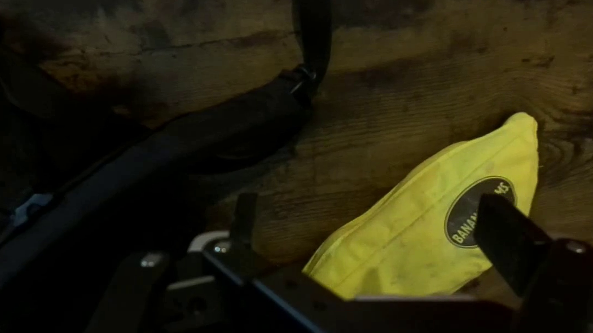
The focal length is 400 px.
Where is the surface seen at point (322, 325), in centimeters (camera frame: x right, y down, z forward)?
(0.5, 3.1, 7.8)

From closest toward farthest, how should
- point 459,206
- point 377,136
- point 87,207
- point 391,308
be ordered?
1. point 391,308
2. point 87,207
3. point 459,206
4. point 377,136

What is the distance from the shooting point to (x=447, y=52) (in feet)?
0.886

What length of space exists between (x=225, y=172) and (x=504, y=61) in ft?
0.662

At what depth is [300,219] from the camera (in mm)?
299

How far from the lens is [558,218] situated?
0.310 meters

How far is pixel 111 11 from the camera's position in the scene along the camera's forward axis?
0.254 m

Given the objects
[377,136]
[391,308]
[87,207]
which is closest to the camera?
[391,308]

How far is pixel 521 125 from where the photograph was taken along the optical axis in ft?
0.851

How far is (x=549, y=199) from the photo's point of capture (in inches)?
12.03

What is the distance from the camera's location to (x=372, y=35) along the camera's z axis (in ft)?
0.869

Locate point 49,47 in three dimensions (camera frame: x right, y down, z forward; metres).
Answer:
(-0.157, -0.075, 0.257)

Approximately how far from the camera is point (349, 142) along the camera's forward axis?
0.286 m

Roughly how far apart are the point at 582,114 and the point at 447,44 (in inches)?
4.45

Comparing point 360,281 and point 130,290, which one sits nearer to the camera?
point 130,290

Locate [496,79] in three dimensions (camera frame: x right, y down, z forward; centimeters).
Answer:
(13.6, -6.0, 27.7)

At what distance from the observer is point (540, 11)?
0.871 ft

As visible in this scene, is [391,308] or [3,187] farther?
[3,187]

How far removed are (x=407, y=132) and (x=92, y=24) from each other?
0.219m

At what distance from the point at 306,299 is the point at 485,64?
24.6 cm

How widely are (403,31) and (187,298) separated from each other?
0.728 ft

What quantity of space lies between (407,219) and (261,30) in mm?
154

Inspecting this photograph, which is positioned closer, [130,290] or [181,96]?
[130,290]
